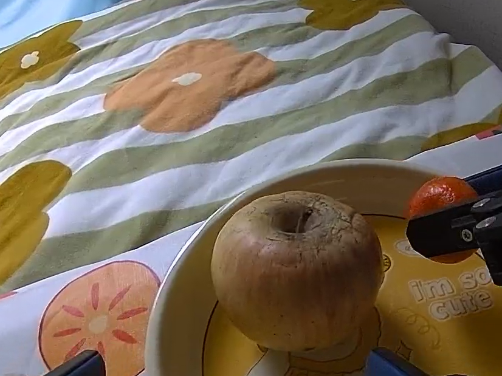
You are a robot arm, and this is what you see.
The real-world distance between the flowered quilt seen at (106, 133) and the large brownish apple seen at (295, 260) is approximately 0.576 metres.
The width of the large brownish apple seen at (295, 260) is 0.071 metres.
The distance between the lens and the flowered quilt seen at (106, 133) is 0.667 metres.
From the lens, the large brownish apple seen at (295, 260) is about 0.169 metres away.
